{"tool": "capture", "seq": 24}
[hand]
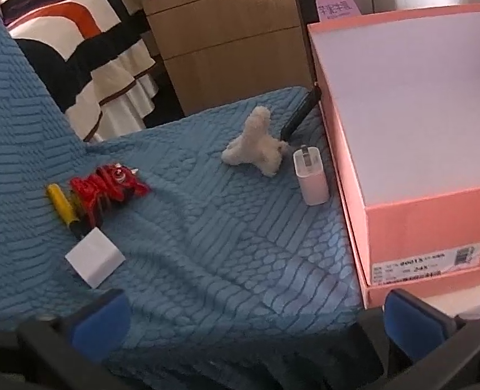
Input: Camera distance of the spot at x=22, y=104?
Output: 53.8 cm.
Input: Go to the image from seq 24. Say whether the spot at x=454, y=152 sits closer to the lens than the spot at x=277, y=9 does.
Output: Yes.
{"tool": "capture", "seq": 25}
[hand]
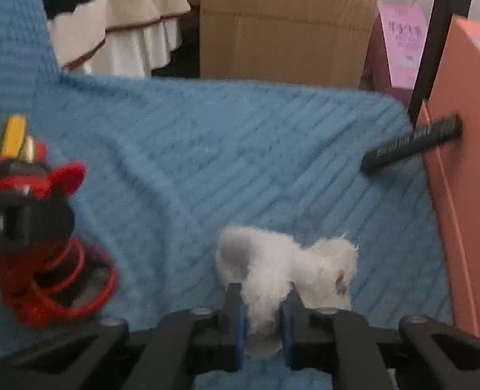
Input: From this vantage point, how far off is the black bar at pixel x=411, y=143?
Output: 30.7 cm.
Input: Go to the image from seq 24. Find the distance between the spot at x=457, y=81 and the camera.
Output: 52.9 cm.
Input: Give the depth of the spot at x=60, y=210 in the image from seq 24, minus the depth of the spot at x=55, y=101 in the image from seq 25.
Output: 13.5 cm.
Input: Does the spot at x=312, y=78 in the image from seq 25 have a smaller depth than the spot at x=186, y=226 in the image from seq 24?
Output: No.
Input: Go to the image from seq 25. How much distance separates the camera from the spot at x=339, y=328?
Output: 8.7 cm.
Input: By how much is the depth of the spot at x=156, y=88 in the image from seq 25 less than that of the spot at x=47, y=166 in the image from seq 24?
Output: 15.9 cm.
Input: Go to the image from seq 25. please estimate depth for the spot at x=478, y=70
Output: 26.4 cm.
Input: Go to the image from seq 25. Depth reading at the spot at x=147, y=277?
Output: 28.8 cm.
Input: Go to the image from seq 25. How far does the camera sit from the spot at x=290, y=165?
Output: 36.5 cm.
